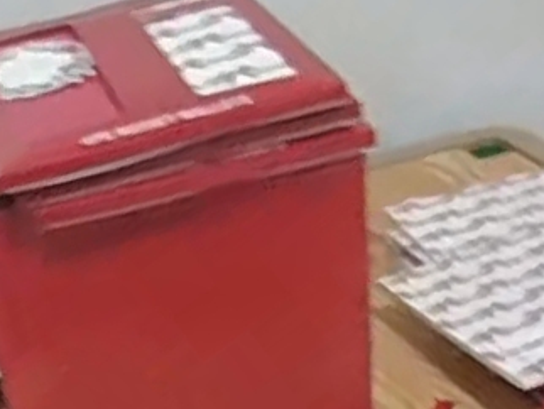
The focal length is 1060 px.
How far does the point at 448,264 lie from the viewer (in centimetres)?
81.6

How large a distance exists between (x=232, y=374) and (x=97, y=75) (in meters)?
0.211

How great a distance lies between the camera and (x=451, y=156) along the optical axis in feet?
3.528

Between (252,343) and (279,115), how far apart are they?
0.568 feet

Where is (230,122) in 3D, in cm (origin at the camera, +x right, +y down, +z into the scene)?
(-2.1, -4.2, 53.8)

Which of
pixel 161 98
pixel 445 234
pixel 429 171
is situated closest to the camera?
pixel 161 98

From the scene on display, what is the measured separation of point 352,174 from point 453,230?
29.6cm

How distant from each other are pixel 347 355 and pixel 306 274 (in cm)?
6.2

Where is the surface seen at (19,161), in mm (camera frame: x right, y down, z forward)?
(-126, -22, 522)

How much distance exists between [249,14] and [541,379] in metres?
0.286

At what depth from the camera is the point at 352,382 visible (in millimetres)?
667

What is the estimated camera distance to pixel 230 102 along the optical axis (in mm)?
536

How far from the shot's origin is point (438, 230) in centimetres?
87.0

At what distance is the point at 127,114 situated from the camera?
0.540m

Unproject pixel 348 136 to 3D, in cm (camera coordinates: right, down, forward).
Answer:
(4.1, -3.7, 57.4)

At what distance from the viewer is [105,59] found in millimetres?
588

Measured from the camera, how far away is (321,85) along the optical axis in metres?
0.561

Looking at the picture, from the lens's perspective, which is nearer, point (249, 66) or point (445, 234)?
point (249, 66)

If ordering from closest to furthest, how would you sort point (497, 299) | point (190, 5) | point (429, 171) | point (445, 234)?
point (190, 5)
point (497, 299)
point (445, 234)
point (429, 171)

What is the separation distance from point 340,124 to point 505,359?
21.5cm

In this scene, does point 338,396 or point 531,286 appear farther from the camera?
point 531,286

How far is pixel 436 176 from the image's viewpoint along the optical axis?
104.8 cm
